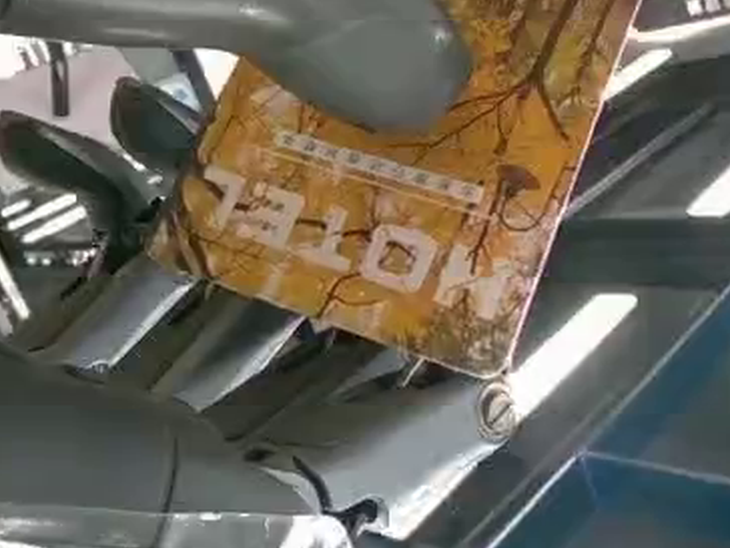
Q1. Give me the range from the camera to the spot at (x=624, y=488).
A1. roughly 2.53 m

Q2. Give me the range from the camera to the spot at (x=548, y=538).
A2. roughly 2.50 m

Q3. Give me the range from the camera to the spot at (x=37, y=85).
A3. roughly 1.46 m

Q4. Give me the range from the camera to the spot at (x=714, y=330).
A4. roughly 2.89 m

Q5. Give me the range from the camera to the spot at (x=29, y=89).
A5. roughly 1.46 m

